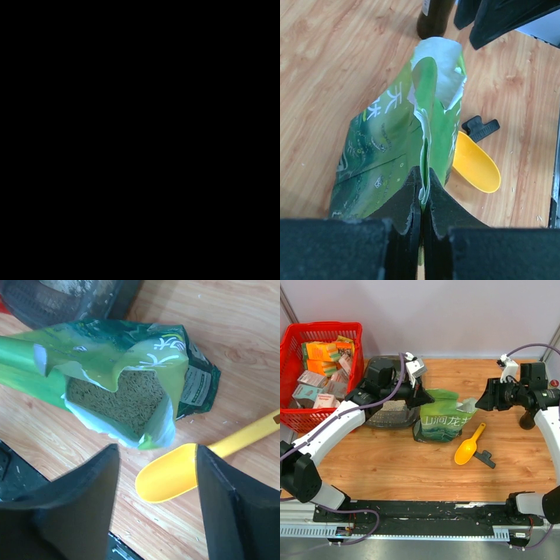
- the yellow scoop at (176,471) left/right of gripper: Right.
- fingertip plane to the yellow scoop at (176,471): 9.0 cm.
